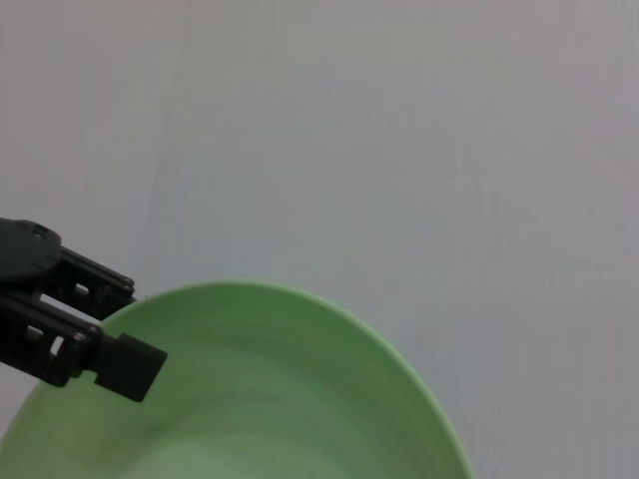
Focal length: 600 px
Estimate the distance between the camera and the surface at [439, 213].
47.6 centimetres

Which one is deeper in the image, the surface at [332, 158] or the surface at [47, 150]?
the surface at [47, 150]

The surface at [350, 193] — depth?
50.6 centimetres

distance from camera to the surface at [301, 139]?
53.2 centimetres

